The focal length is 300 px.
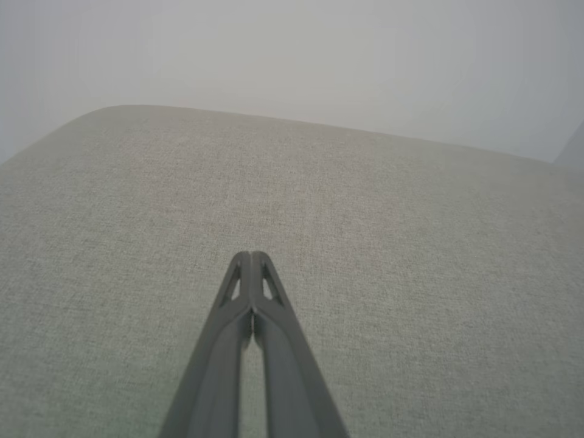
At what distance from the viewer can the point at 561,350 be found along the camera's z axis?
200 mm

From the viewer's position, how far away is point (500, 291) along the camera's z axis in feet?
0.732

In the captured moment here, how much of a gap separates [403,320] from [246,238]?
121 mm

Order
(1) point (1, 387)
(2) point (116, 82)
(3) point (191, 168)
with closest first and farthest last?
(1) point (1, 387), (3) point (191, 168), (2) point (116, 82)

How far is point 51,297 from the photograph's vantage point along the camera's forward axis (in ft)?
0.585

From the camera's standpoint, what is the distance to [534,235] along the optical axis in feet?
0.867

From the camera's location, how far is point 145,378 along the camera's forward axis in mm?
160

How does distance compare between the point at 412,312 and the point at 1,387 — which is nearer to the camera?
the point at 1,387

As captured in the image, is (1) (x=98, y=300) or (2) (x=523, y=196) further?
(2) (x=523, y=196)

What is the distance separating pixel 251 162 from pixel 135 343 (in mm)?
197

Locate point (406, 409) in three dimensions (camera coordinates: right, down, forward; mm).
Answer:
(62, 104, 170)

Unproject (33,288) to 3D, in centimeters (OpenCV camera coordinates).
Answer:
(-17.6, 4.8, 18.0)

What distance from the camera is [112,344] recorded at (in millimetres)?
168

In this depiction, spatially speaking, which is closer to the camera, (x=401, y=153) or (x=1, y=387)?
(x=1, y=387)

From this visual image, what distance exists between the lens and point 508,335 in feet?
0.664

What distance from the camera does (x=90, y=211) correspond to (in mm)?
233

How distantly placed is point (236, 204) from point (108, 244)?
107 mm

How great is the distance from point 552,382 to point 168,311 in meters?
0.236

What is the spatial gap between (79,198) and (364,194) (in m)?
0.259

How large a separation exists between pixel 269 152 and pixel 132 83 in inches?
16.66

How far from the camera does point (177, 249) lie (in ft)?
0.704

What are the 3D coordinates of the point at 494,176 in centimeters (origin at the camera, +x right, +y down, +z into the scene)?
(20.7, -4.4, 32.4)

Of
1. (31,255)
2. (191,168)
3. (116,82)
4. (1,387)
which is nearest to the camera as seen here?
(1,387)
